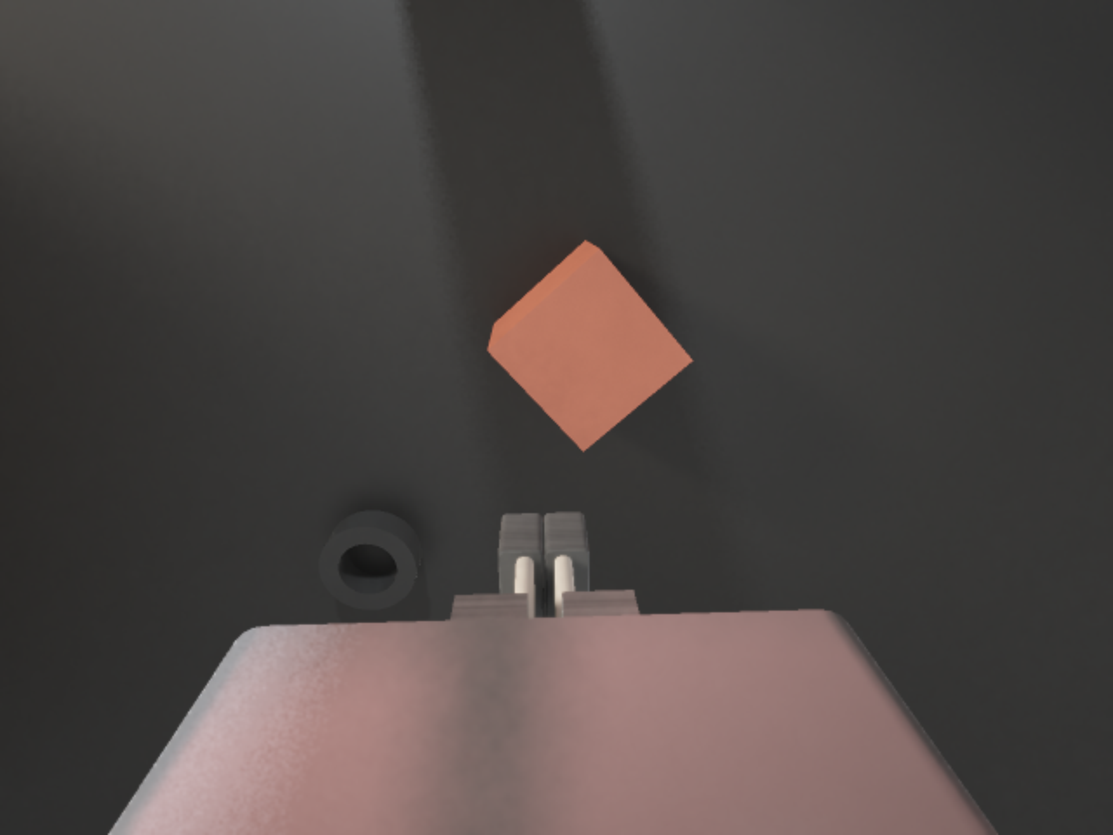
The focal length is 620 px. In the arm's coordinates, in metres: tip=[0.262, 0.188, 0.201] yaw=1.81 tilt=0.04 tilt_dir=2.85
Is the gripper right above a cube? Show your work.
Cube: pixel (586, 347)
Where the gripper would land: (533, 370)
Gap right in the picture: about 0.023 m
Gap up in the picture: about 0.025 m
Picture right, in the arm's axes = (cos(yaw), sin(yaw)) = (cos(1.81), sin(1.81)) = (-0.237, 0.972)
Picture up, in the arm's axes = (-sin(yaw), cos(yaw)) = (-0.972, -0.237)
Move = gap right * picture right + gap up * picture up = 0.023 * (-0.237, 0.972) + 0.025 * (-0.972, -0.237) = (-0.030, 0.016) m
Goal = tip + move = (0.262, 0.188) + (-0.030, 0.016) = (0.232, 0.204) m
Length of the move = sqrt((-0.030)^2 + 0.016^2) = 0.034 m
Lined up (within 0.02 m)? 0.034 >= 0.02, so no
